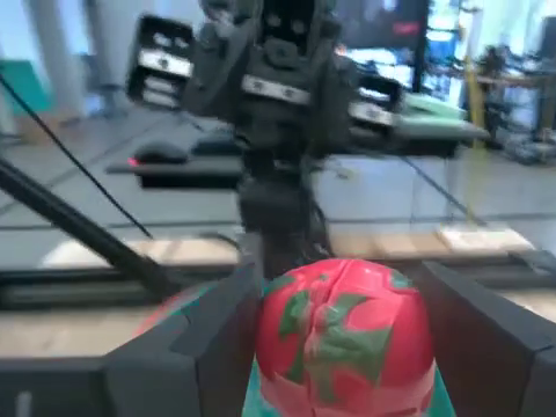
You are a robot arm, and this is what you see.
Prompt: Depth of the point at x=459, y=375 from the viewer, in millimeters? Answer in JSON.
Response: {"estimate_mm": 78}

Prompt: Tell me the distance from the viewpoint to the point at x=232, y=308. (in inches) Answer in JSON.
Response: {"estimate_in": 3.0}

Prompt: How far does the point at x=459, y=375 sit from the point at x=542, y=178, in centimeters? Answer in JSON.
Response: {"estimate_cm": 416.5}

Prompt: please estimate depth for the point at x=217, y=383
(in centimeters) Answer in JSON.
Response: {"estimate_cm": 6.9}

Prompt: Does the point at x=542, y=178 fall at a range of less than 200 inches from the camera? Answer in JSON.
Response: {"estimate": true}

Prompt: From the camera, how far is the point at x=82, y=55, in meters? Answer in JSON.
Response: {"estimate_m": 5.176}

